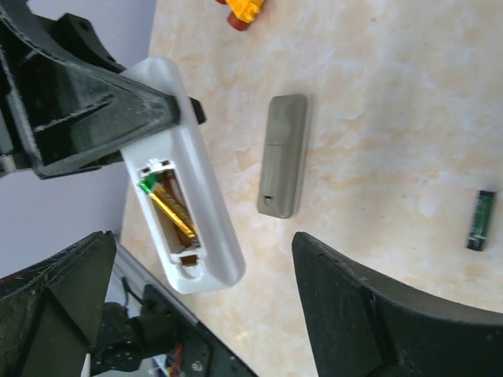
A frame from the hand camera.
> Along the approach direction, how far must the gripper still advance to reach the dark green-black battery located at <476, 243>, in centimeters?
Roughly 4.4 cm
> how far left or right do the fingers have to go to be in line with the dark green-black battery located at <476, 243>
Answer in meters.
Right 0.193 m
